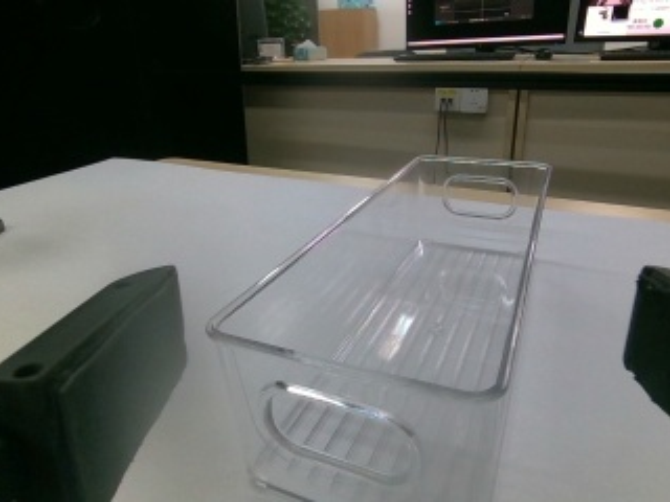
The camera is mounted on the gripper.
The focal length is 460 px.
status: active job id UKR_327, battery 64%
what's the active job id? it's UKR_327
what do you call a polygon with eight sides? it's called an octagon.
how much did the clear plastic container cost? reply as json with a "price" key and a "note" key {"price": null, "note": "can't tell the price from a photo"}
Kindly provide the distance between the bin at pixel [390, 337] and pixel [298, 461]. 10.0 cm.
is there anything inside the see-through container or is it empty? it looks empty.
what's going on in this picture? a clear plastic bin with handle cutouts sits on a white table between two dark gripper fingers, with a desk and monitors in the background.
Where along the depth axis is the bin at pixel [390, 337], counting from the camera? 26.7 cm.
